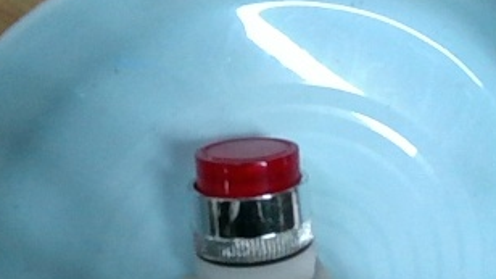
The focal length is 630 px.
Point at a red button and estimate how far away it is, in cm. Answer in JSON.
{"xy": [239, 168], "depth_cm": 12.9}
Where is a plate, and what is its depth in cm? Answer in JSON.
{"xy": [467, 173], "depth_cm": 17.0}
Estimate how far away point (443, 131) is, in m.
0.165
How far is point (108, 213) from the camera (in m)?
0.150
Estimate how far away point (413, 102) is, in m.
0.162
